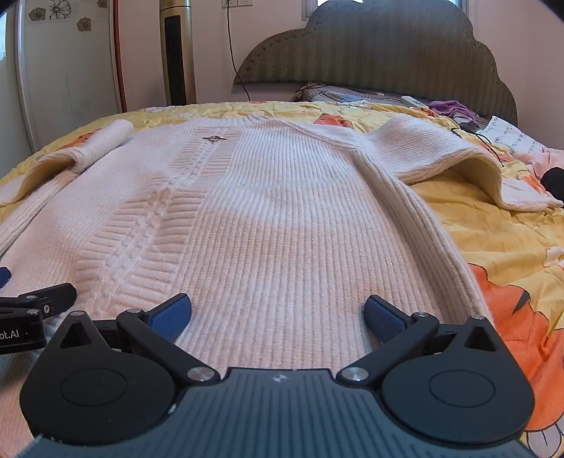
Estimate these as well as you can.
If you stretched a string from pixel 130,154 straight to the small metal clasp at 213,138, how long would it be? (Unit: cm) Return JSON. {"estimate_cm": 12.8}
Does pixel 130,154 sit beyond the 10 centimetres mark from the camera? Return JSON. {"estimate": true}
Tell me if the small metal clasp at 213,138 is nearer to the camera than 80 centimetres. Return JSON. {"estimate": true}
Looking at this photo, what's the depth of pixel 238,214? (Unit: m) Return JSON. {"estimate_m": 0.195}
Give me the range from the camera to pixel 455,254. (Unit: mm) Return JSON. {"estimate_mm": 133}
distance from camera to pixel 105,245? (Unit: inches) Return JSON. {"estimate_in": 6.6}
